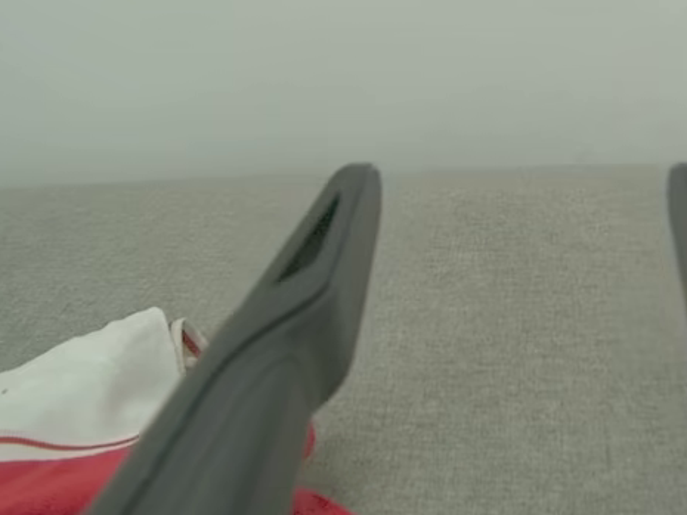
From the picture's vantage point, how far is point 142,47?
687 mm

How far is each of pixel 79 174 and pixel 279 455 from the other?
0.764 metres

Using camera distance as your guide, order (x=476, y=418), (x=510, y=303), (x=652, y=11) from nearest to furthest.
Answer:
1. (x=476, y=418)
2. (x=510, y=303)
3. (x=652, y=11)

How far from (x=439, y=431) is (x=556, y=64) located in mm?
399

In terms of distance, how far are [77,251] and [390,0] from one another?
308mm

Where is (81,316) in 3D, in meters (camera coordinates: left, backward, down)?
(0.129, -0.412, 0.028)

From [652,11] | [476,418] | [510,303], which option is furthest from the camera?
[652,11]

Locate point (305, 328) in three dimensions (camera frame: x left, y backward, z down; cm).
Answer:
(0.4, -8.5, 0.8)

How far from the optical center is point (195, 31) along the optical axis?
0.663 metres

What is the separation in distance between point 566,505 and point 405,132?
455 millimetres

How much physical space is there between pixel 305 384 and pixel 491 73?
1.856ft

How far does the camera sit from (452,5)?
58.2 centimetres

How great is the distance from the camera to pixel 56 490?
22.8 cm

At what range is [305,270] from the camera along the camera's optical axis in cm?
9.0

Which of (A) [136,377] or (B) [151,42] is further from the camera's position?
(B) [151,42]

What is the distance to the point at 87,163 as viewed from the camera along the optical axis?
0.780 metres

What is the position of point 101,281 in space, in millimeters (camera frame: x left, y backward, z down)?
(128, -437, 10)

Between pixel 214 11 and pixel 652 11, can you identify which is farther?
pixel 214 11

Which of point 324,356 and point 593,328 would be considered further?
point 593,328

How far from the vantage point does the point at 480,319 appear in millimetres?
339

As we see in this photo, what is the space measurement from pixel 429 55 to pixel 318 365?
1.846 ft

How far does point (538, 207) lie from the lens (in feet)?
1.363

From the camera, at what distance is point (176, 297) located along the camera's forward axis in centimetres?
40.7
